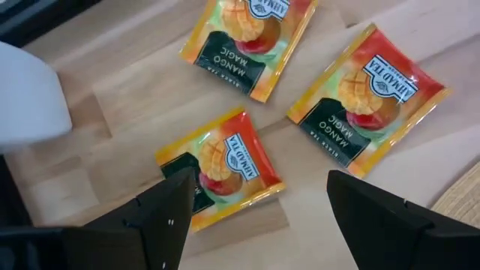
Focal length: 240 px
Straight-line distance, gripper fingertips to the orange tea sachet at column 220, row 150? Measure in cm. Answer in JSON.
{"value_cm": 9.5}

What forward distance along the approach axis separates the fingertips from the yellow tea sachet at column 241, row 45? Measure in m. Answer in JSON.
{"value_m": 0.097}

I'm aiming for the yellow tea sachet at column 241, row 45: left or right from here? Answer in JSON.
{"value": "left"}

